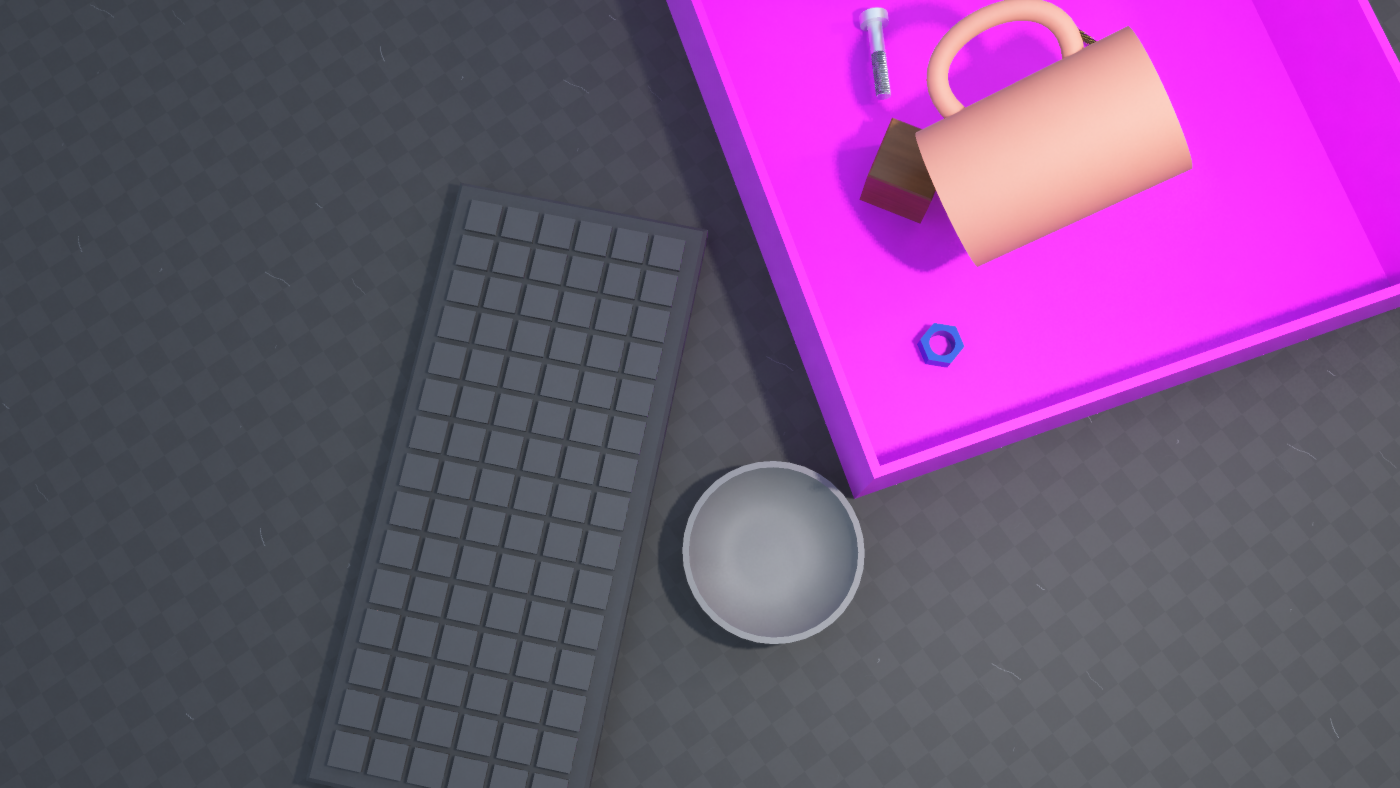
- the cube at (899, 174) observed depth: 592 mm
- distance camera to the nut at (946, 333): 603 mm
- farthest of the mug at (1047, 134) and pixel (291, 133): Pixel (291, 133)
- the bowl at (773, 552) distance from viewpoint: 588 mm
